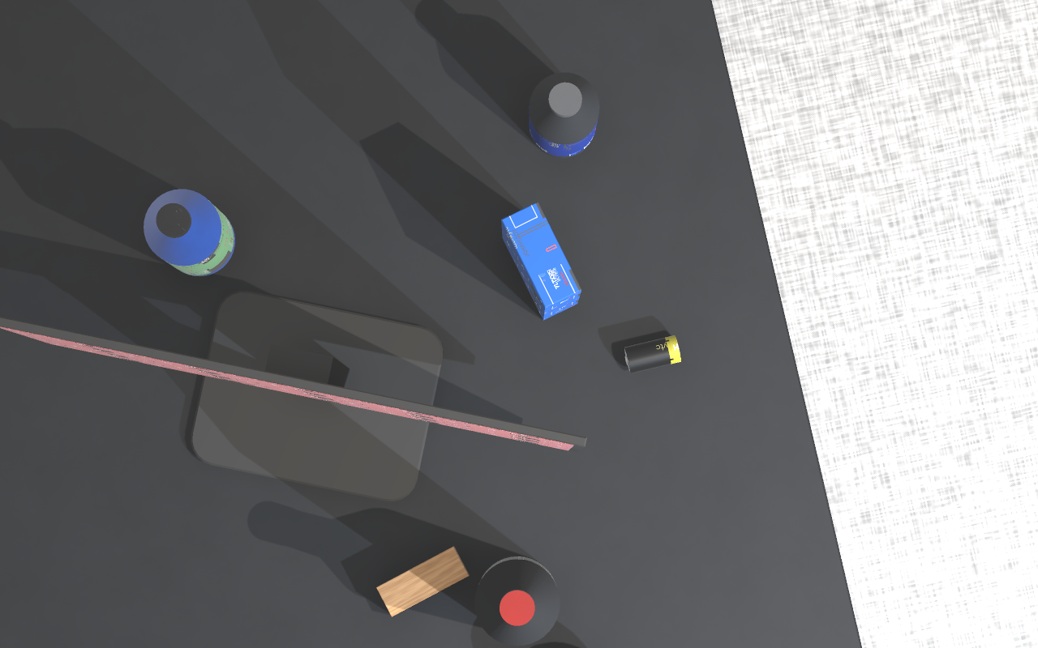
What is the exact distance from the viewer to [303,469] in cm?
274.4

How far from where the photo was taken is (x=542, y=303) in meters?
2.588

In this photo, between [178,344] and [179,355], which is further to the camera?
[178,344]

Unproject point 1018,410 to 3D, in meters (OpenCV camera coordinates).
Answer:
(0.588, 0.102, 3.394)

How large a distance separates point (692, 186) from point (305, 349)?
40.3 centimetres

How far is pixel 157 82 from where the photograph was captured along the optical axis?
2.775 meters

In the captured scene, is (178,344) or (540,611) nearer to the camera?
(540,611)

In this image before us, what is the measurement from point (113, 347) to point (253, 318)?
398mm

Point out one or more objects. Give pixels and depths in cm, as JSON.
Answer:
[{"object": "bottle", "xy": [563, 114], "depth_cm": 258.9}, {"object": "box", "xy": [540, 261], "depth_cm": 257.5}]

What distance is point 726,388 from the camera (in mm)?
2758

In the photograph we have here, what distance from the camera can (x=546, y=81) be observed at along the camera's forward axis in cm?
263.9

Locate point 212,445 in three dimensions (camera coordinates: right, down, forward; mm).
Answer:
(-291, 116, 2745)

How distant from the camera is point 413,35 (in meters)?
2.778

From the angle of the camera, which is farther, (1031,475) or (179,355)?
(1031,475)

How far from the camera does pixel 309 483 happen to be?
2.743 meters

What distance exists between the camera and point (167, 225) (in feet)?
8.381

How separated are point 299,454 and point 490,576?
0.929 feet

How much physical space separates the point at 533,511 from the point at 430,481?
10.2cm
